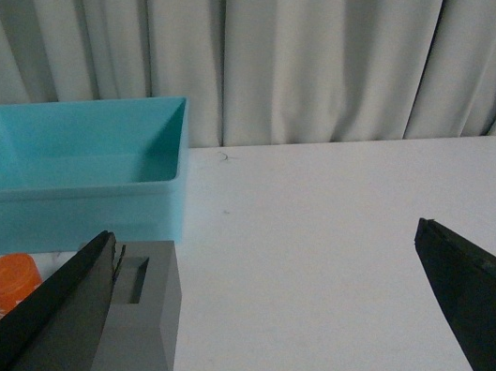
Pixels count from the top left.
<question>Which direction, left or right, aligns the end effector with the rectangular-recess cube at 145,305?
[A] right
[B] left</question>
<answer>B</answer>
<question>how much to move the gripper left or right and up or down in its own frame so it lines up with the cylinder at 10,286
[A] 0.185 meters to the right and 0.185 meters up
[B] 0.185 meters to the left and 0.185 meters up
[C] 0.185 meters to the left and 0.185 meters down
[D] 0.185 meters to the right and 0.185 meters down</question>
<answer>C</answer>
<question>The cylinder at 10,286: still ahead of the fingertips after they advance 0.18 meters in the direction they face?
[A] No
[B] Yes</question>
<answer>A</answer>
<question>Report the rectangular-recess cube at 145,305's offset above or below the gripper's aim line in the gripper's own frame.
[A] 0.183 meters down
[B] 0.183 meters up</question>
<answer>A</answer>
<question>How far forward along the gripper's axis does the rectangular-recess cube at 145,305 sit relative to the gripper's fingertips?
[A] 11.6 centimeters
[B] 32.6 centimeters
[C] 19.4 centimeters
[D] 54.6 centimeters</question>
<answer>A</answer>
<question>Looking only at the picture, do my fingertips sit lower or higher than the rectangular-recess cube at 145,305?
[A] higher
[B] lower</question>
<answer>A</answer>
